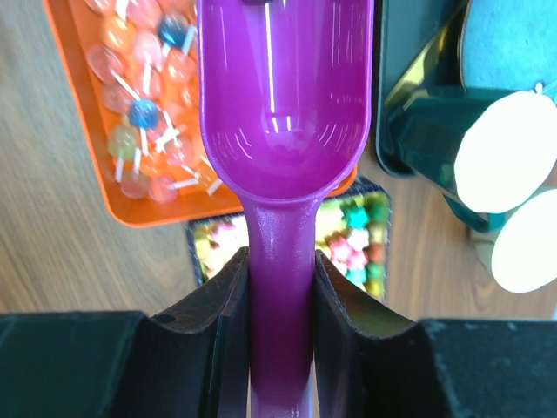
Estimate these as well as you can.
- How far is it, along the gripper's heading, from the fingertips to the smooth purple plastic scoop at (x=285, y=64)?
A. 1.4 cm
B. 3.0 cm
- B
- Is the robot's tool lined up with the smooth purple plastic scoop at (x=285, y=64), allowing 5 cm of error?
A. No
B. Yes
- A
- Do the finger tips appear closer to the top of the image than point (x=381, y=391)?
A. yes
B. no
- A
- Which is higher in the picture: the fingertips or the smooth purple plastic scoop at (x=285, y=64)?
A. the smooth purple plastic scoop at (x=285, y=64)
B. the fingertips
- A
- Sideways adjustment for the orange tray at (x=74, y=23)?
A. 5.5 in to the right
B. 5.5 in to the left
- B
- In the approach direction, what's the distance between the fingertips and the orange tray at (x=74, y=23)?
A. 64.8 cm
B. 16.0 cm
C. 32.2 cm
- B
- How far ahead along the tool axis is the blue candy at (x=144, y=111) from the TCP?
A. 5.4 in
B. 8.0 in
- A
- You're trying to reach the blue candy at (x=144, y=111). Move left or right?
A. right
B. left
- B
